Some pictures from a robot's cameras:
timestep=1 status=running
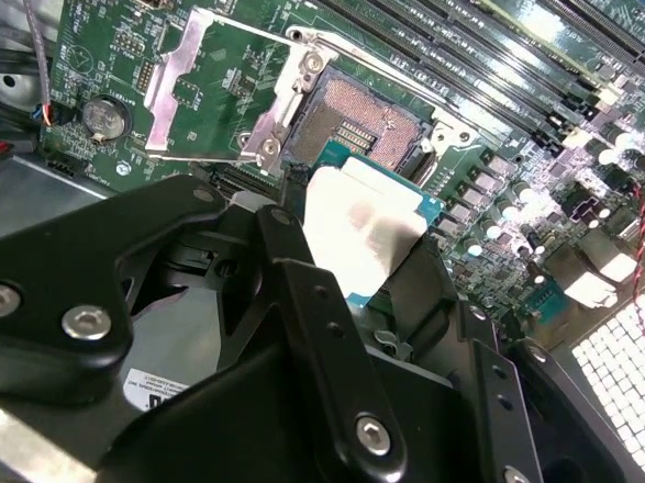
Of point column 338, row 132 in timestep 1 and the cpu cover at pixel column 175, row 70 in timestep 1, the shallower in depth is the cpu cover at pixel column 175, row 70 in timestep 1.
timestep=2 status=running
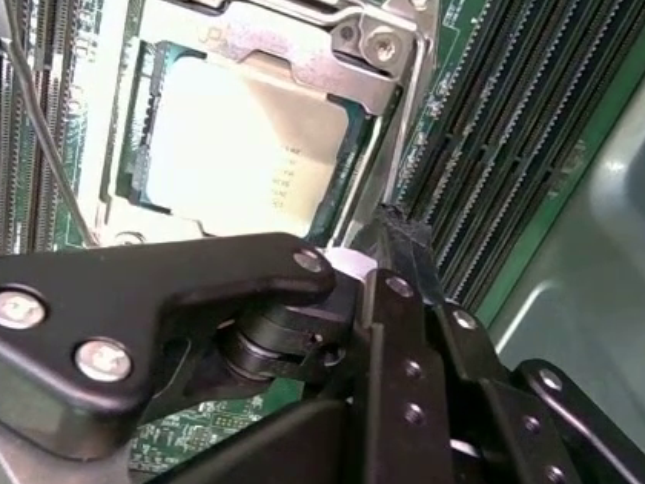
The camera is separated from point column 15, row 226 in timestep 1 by 19 cm.
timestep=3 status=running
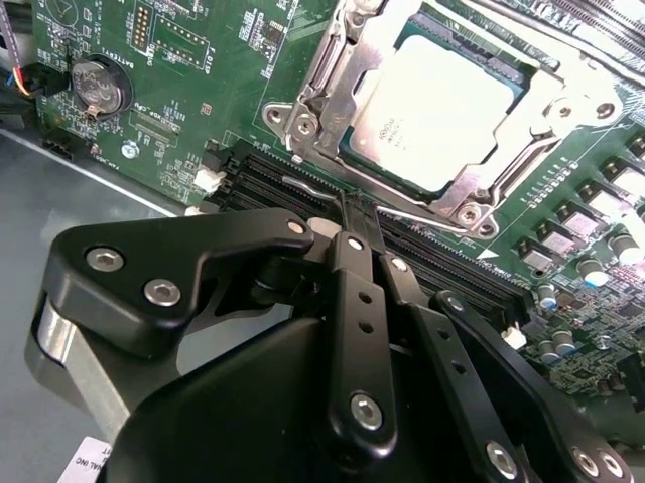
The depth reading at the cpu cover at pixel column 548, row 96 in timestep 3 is 12 cm.
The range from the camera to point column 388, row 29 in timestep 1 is 19 cm.
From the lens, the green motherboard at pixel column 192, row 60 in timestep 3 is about 14 cm away.
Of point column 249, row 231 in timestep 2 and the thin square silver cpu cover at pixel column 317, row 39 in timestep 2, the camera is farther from point column 249, row 231 in timestep 2.
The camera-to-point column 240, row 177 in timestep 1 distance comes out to 23 cm.
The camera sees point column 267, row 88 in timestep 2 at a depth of 14 cm.
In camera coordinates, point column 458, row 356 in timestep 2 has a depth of 11 cm.
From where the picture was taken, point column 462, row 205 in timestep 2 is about 17 cm away.
